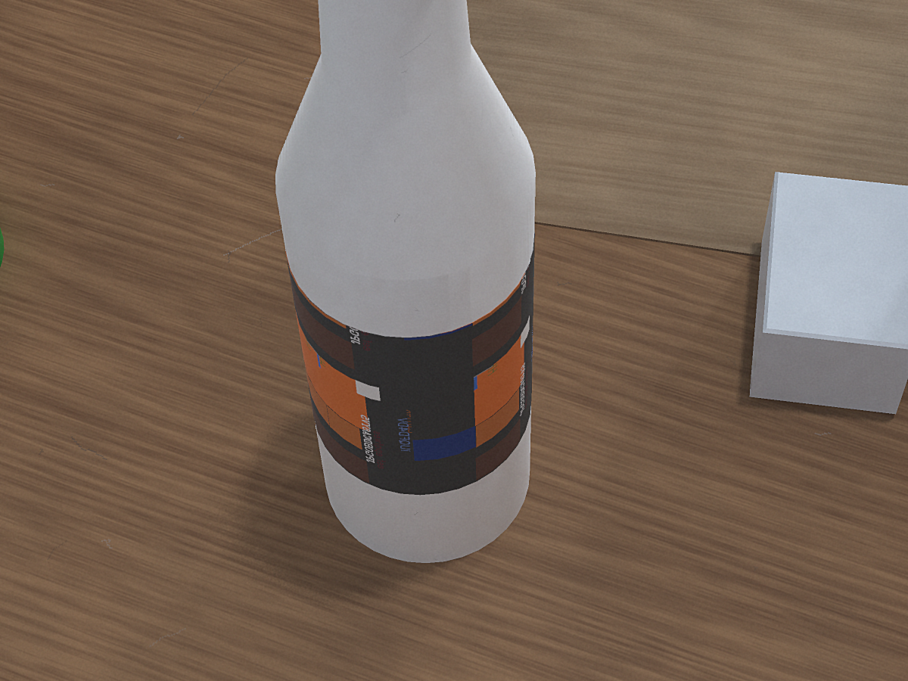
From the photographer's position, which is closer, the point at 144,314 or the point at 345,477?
the point at 345,477

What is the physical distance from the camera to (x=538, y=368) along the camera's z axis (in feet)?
1.819

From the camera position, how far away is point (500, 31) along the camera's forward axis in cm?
63.0

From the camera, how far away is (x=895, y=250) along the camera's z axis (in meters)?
0.530

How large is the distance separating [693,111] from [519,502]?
161 millimetres

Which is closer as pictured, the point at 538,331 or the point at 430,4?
the point at 430,4

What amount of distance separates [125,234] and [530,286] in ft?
0.624

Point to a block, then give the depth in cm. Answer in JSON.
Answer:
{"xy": [833, 294], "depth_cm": 52.1}

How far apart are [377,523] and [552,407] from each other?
0.072m

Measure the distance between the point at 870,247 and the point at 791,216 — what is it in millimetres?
25

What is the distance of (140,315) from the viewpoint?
0.569m

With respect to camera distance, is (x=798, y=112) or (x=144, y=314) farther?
(x=798, y=112)

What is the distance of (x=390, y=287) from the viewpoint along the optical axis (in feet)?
1.335

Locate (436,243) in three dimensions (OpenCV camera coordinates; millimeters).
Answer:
(-4, -21, 400)

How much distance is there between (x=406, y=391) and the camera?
443mm

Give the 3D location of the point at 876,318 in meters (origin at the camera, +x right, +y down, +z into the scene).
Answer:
(0.119, -0.006, 0.517)

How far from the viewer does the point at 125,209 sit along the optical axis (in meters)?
0.593

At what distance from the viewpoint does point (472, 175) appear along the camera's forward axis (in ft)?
1.296
